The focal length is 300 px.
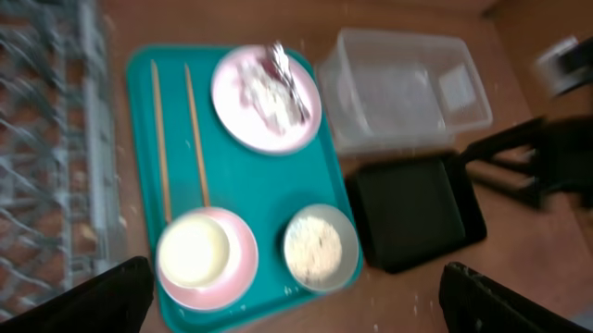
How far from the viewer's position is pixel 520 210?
0.710m

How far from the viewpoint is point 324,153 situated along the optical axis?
0.529 m

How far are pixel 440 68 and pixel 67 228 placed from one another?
2.366 ft

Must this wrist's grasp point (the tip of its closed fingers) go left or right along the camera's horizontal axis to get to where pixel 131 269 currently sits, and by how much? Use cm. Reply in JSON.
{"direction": "left", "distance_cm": 4.6}

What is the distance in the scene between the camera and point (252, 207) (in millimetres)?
453

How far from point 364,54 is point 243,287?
17.83 inches

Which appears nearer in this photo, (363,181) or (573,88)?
(573,88)

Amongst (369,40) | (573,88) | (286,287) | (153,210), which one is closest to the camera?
(573,88)

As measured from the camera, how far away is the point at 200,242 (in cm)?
32.9

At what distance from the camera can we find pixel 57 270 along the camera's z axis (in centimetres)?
33.8

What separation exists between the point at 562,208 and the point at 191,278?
3.060ft

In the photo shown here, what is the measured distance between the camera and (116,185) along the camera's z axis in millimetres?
371

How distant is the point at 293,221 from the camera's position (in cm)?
45.0

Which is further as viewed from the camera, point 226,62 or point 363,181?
point 363,181

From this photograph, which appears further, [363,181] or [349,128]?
[363,181]

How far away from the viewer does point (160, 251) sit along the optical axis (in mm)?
312

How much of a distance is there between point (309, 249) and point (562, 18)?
2.861 feet

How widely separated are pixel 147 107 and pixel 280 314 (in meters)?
0.353

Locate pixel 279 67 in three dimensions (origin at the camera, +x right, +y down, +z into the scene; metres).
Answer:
(-0.029, -0.158, 0.480)

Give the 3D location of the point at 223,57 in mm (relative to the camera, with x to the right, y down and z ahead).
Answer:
(-122, -181, 496)

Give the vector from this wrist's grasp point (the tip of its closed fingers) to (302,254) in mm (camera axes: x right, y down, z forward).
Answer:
(9, 98, 357)

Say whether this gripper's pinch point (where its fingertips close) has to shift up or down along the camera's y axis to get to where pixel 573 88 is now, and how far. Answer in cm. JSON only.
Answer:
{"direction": "up", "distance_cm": 9.6}

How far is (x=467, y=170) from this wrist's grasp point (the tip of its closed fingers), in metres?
0.230

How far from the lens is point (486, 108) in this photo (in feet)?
1.918

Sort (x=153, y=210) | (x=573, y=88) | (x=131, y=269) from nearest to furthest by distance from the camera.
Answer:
(x=131, y=269)
(x=573, y=88)
(x=153, y=210)

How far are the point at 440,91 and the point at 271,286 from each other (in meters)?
0.547

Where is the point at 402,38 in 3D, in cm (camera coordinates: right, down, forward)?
(19.1, -23.5, 54.4)
